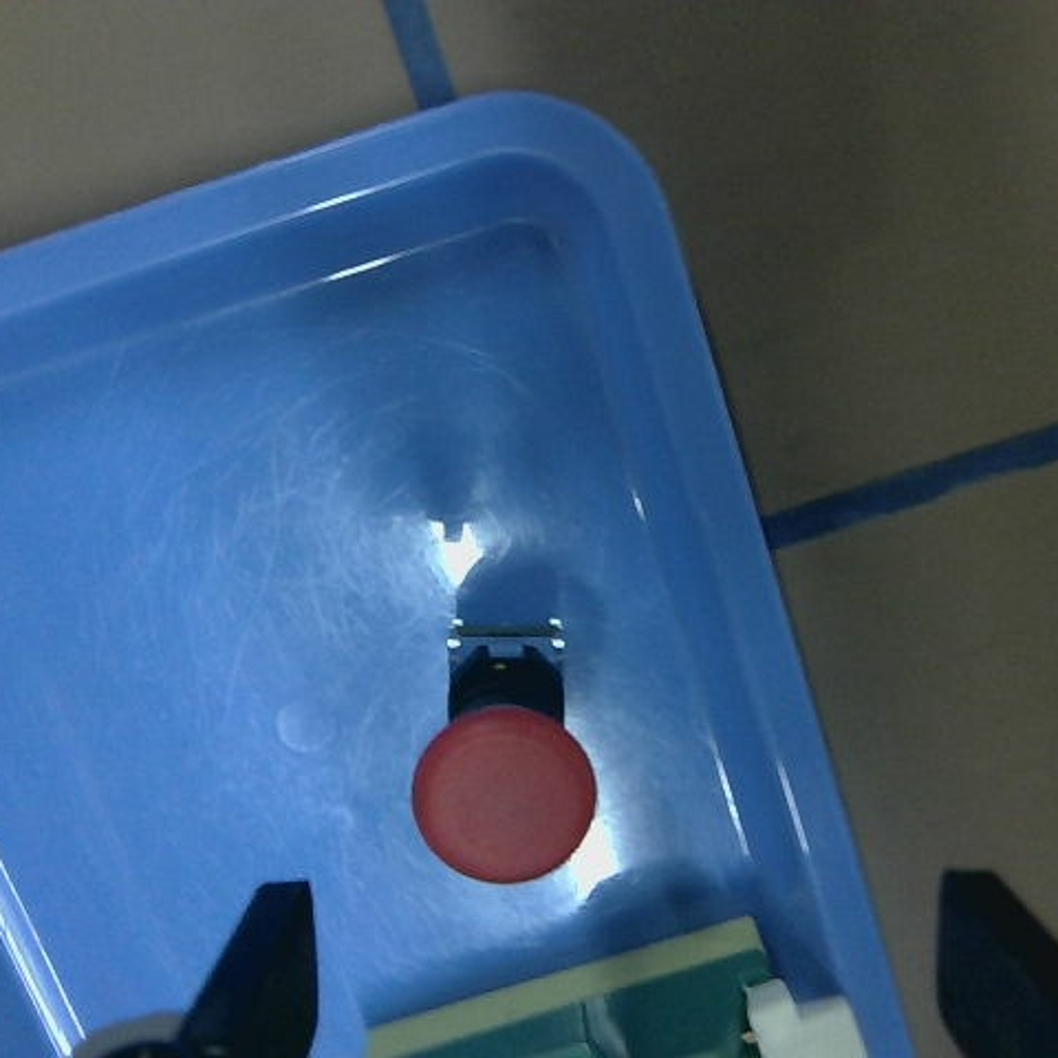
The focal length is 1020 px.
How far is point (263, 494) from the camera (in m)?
0.274
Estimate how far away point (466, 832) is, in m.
0.211
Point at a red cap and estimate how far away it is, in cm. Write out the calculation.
Pixel: (505, 787)
Edges: (441, 732), (568, 859)
Size in the image = sqrt((568 - 441)^2 + (859 - 732)^2) = 180 px
True size ≈ 3.7 cm
Distance = focal length * true size / size in the image = 1020 * 3.7 / 180 = 21.0 cm
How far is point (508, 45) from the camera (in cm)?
25.3
